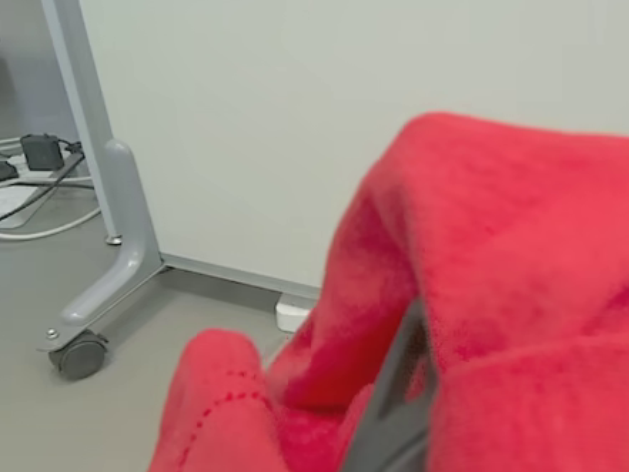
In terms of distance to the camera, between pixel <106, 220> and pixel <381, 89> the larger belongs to pixel <106, 220>.
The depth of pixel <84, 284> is 1130 millimetres.
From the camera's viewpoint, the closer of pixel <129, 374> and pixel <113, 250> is pixel <129, 374>.
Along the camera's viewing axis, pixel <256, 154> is 861 millimetres out.
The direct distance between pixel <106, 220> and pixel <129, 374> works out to 320 millimetres.
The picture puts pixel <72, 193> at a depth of 1382 millimetres.
